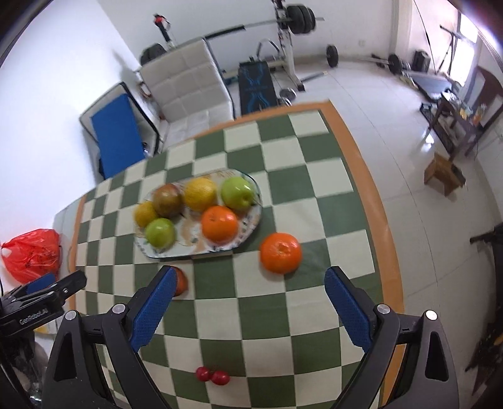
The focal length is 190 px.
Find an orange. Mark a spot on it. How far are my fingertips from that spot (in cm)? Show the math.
Where the fingertips would meet: pixel (251, 267), depth ≈ 12.9 cm
Orange: pixel (280, 249), depth ≈ 27.1 cm
Forward = object depth - fingertip depth = 27.1 - 12.9 = 14.2 cm
Right of the fingertips ≈ 4.2 cm
Down from the fingertips ≈ 1.4 cm
Straight-line distance = √(forward² + right² + down²) = √(14.2² + 4.2² + 1.4²) = 14.9 cm
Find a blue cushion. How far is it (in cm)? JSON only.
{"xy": [114, 124], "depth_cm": 78.7}
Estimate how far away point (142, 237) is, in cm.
36.4
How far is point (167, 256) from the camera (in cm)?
32.9
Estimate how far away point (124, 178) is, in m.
0.485
